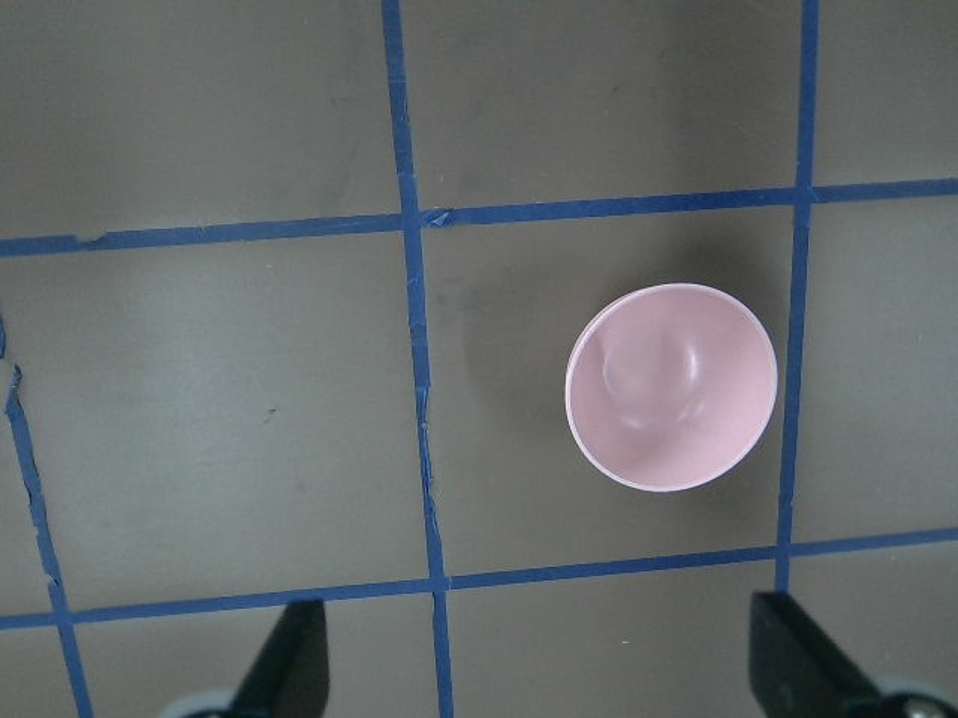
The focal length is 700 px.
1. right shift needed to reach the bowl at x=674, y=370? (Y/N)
Y
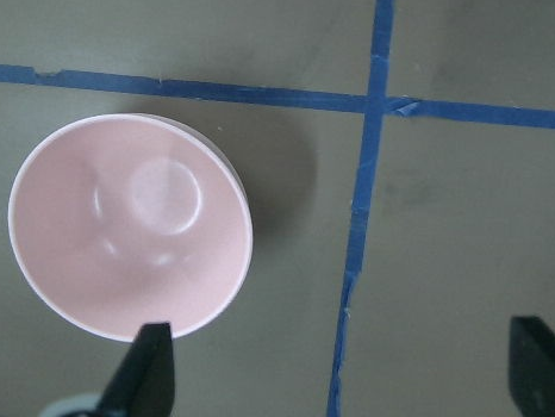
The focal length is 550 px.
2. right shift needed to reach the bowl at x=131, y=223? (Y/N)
N
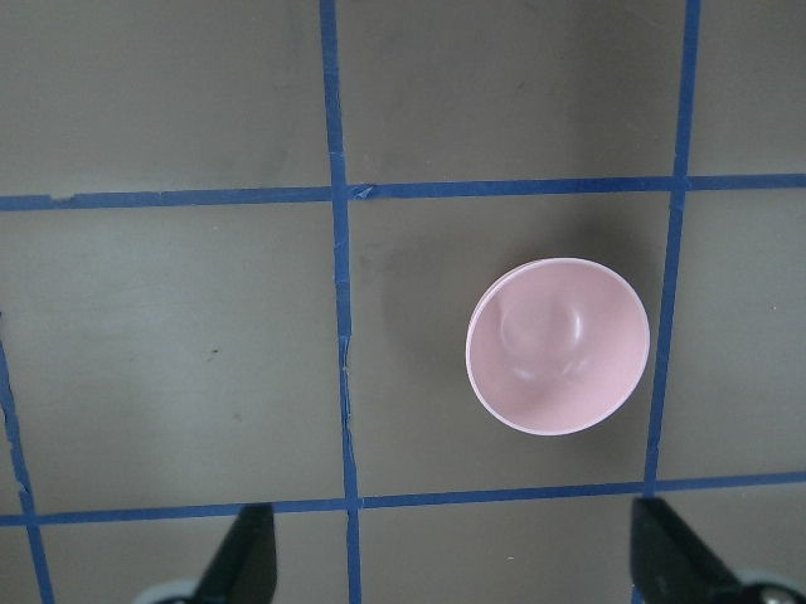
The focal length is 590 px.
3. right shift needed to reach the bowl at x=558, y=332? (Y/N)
Y
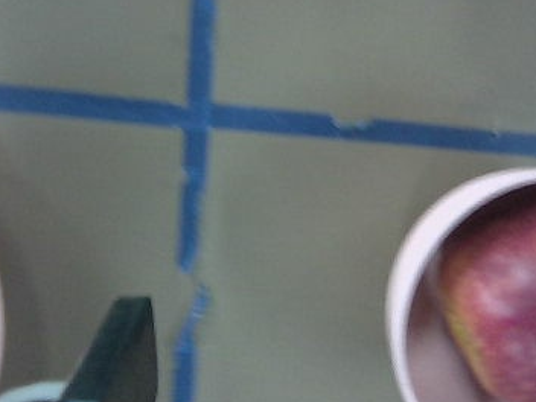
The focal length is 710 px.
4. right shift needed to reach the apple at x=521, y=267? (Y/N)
Y
